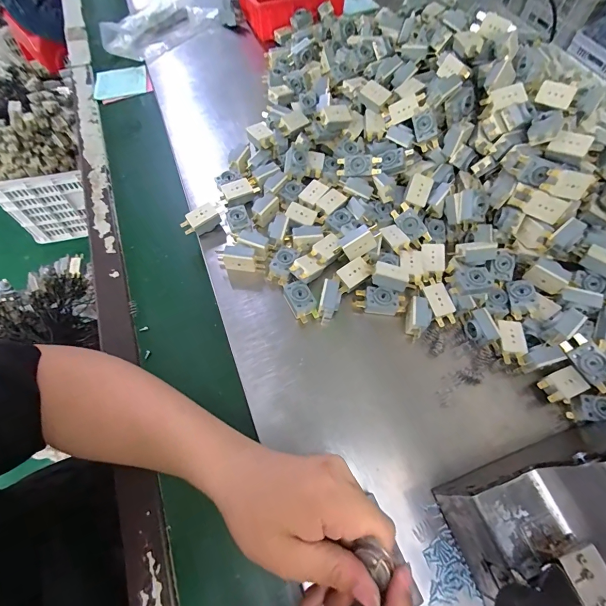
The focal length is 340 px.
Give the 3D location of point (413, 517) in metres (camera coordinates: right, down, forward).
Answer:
(0.099, 0.193, 0.305)

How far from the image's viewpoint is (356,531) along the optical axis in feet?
0.64

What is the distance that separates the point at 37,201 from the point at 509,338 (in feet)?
5.08

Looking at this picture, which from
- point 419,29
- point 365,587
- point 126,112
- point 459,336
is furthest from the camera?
point 126,112

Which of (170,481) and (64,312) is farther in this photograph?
(64,312)

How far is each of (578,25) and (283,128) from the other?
224.0 cm

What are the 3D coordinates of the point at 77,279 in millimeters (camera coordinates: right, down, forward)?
(-586, -61, 883)

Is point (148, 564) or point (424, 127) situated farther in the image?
point (424, 127)

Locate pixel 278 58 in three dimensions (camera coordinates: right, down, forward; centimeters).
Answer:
(-4.4, -44.6, 62.0)

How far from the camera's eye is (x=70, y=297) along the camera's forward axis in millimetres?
891

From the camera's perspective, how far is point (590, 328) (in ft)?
1.22

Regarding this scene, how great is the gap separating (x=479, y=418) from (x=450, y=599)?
0.16 meters

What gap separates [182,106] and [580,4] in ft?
7.46

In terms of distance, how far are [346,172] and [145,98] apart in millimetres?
426

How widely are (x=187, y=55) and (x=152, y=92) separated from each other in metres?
0.10

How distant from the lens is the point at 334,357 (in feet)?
1.21

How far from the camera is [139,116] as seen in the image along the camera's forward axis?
59.8 cm

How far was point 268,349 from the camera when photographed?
1.229ft

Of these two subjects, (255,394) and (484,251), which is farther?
(484,251)

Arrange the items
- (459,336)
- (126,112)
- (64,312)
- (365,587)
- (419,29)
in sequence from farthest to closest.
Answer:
(64,312) > (126,112) > (419,29) > (459,336) > (365,587)

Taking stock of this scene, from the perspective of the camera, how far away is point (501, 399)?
363mm

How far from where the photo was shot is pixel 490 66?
0.45m

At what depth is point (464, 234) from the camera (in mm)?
443
